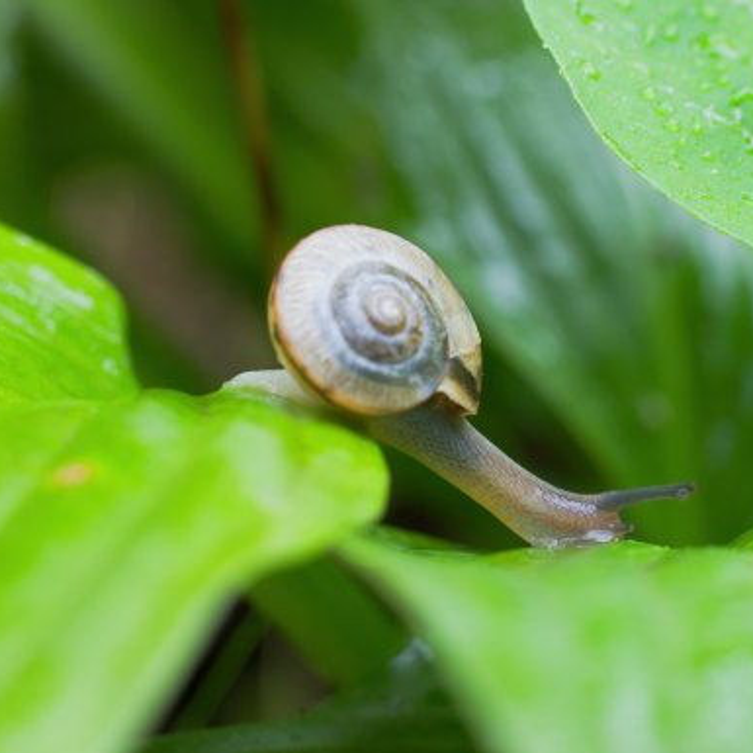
Input: Find the distance between the snail shell at (374, 325) and the camera. Reply in plain English.
Output: Somewhere near 129 millimetres.
Input: Is point (128, 497) in front of point (628, 94), as seen from the camera? (Y/N)
Output: Y.
Input: What's the z-distance of point (597, 51) from the camera? Reply in plain English.
Output: It's about 119 millimetres away.
Input: Roughly how far is point (636, 32) from the snail shell at (374, 325) in the actual scene? Reply in plain English.
Output: They're about 26 millimetres apart.
Input: depth from camera for point (636, 32)
Reply in plain English.
Output: Close to 120 millimetres.
Input: If I drew a straight line from point (128, 497) to point (597, 51), how long would it be? Reply in plain English.
Output: About 42 millimetres.
